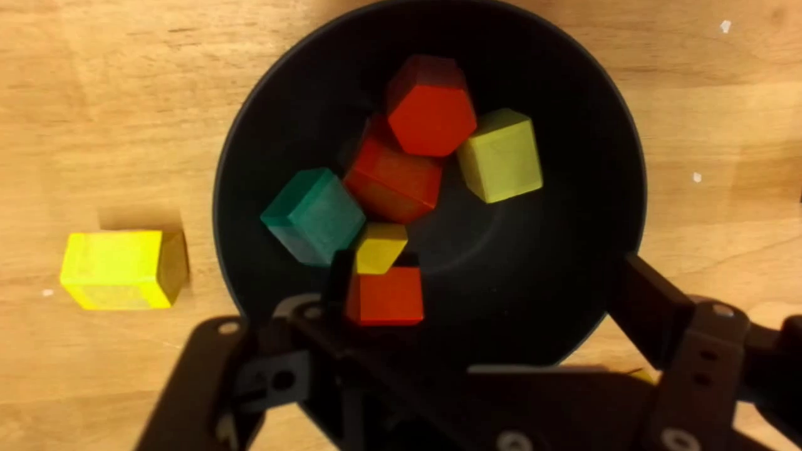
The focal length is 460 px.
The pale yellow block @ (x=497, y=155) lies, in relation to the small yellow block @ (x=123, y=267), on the right side of it in the image.
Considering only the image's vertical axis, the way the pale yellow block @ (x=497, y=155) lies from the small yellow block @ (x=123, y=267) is up.
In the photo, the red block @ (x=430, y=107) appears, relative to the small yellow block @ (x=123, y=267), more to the right.
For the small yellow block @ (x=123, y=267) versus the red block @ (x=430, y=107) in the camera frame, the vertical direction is down.
